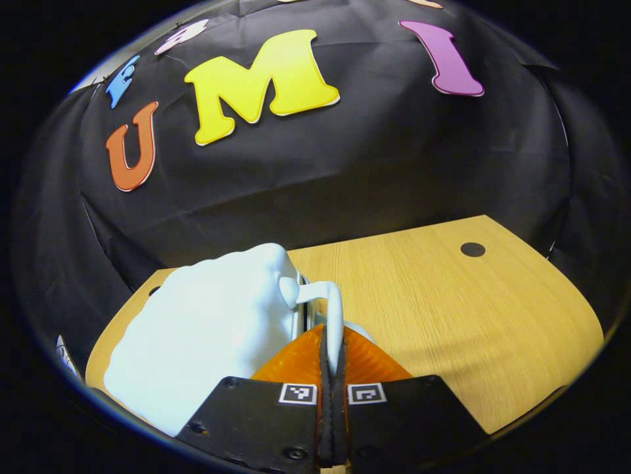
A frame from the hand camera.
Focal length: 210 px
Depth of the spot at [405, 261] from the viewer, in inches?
The depth of the spot at [405, 261] is 14.6in.
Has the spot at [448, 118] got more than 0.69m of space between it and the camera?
No
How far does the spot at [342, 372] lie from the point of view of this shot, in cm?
The spot at [342, 372] has a depth from the camera of 8.0cm.
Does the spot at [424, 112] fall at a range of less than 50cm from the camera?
Yes
